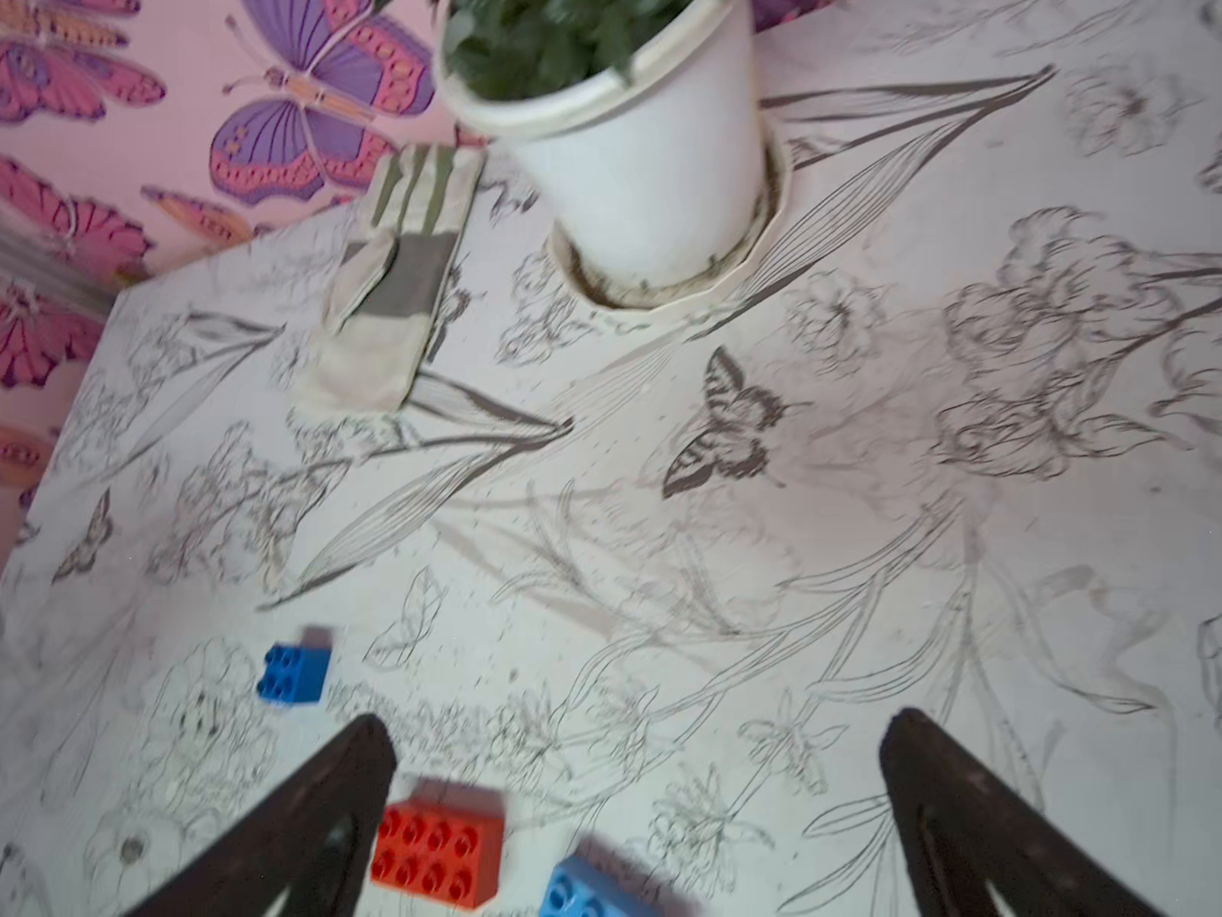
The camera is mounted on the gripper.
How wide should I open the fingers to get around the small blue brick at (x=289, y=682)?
Somewhere near 3.7 cm.
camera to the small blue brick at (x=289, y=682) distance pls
Estimated at 31.9 cm.
